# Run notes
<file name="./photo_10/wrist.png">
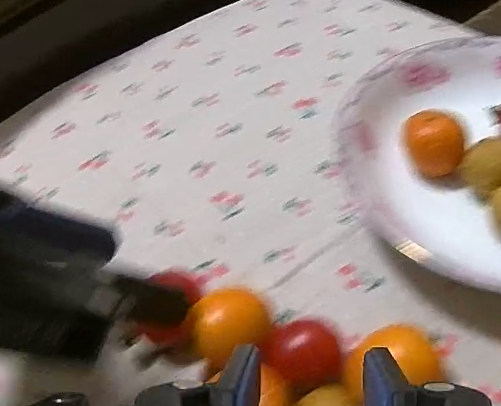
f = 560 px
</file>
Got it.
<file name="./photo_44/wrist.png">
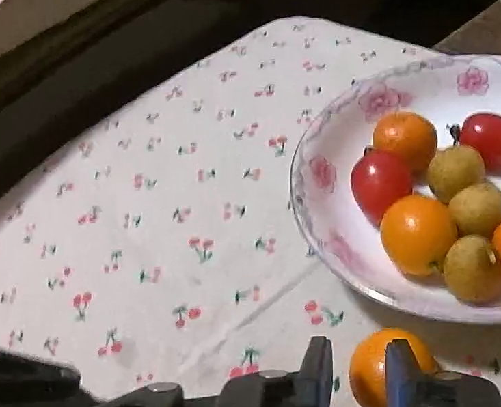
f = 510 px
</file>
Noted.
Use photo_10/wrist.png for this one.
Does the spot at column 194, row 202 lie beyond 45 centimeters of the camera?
No
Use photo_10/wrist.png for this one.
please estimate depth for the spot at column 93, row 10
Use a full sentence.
From where the picture was taken, the spot at column 93, row 10 is about 40.8 centimeters away.
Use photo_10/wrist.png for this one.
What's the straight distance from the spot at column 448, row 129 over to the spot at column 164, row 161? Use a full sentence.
The distance separating the spot at column 448, row 129 and the spot at column 164, row 161 is roughly 15.8 centimeters.
